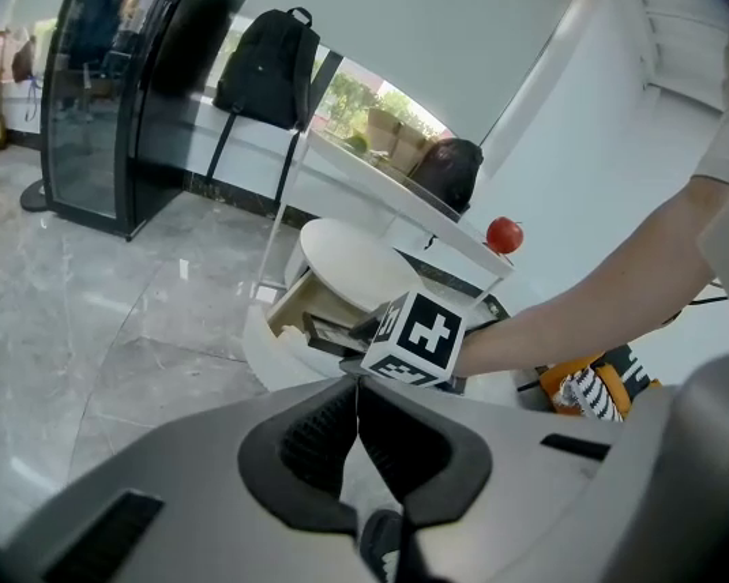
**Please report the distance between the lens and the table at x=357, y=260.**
roughly 24.6 inches

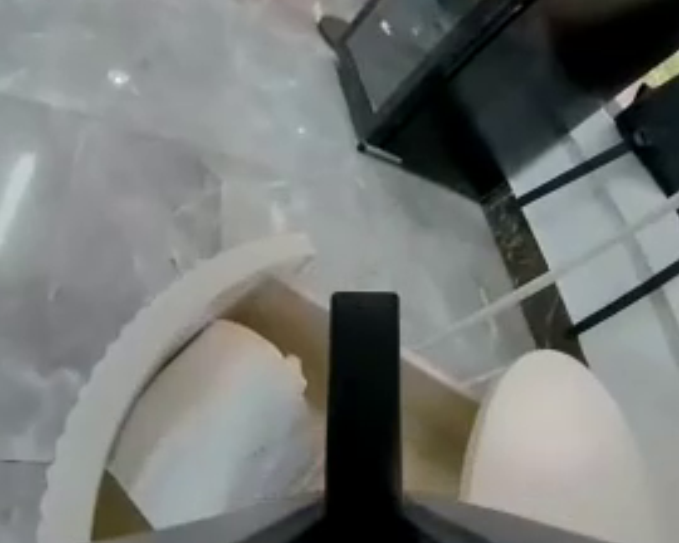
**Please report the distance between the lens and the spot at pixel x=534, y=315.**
roughly 32.8 inches

